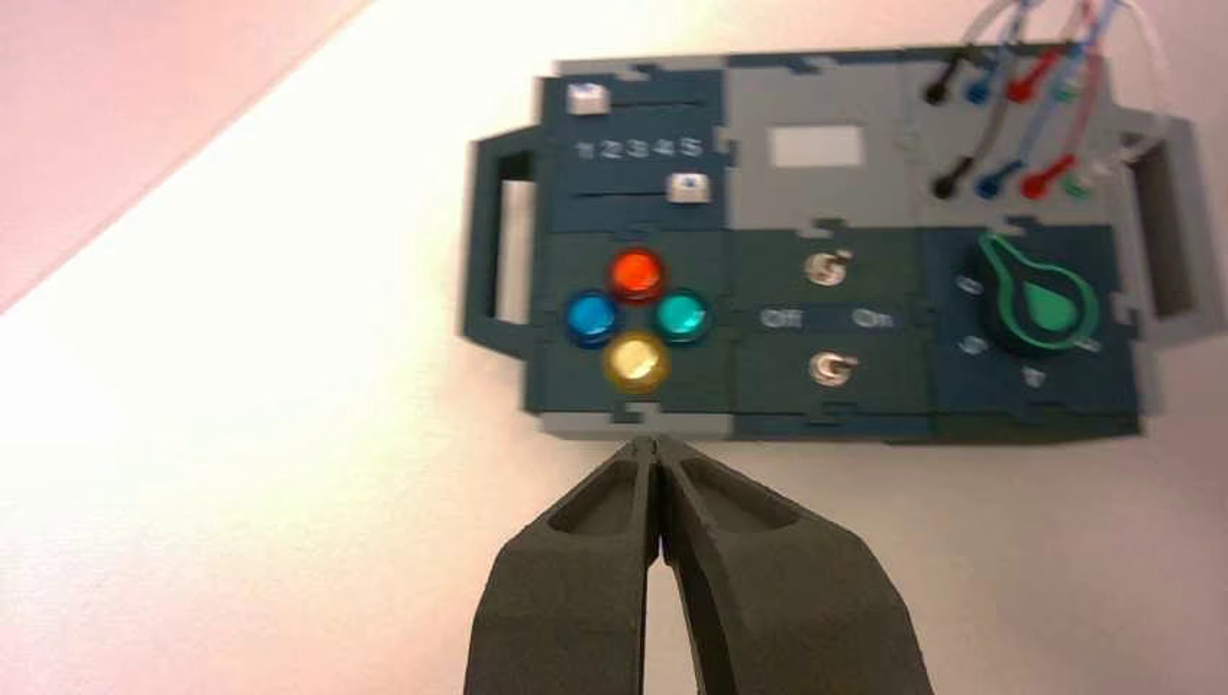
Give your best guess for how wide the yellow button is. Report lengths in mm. roughly 33 mm
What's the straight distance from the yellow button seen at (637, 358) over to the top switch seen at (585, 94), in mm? roughly 160 mm
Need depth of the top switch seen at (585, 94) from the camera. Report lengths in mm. roughly 362 mm
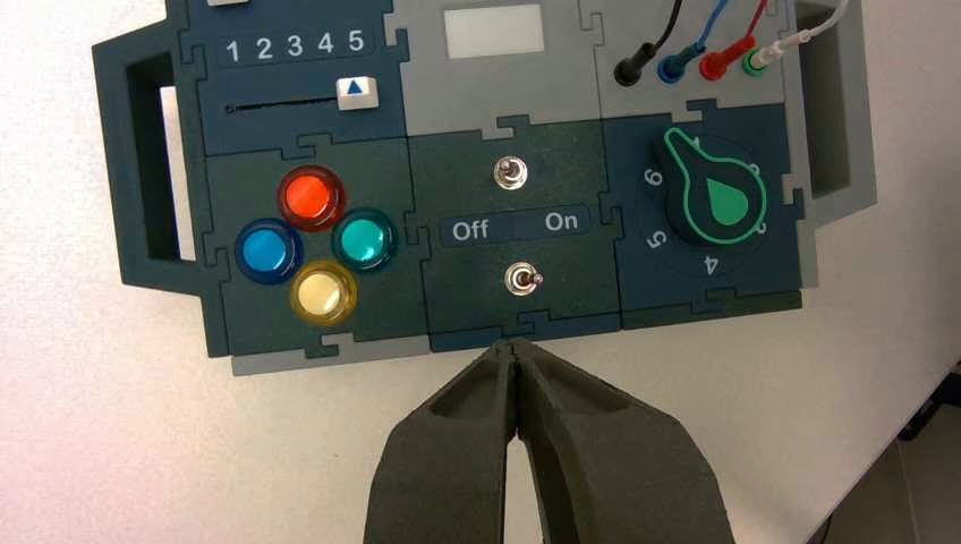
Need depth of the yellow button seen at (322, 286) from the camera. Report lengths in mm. roughly 238 mm
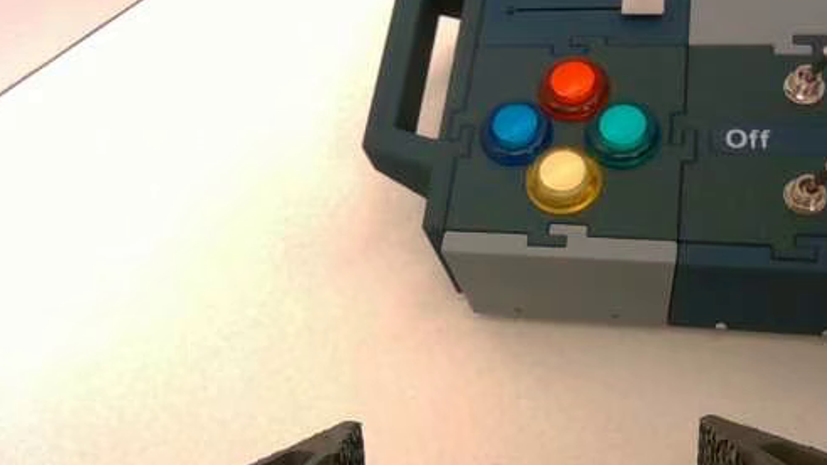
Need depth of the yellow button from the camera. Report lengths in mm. roughly 311 mm
